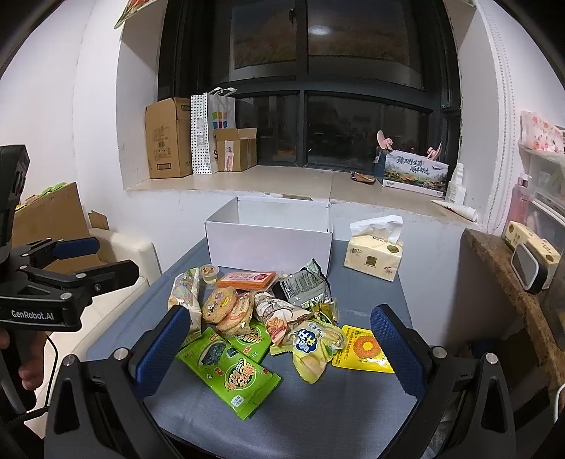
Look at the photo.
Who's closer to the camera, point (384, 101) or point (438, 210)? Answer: point (438, 210)
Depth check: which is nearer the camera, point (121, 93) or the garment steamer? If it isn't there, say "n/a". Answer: n/a
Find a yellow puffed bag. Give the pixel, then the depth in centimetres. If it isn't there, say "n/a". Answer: (314, 348), 27 centimeters
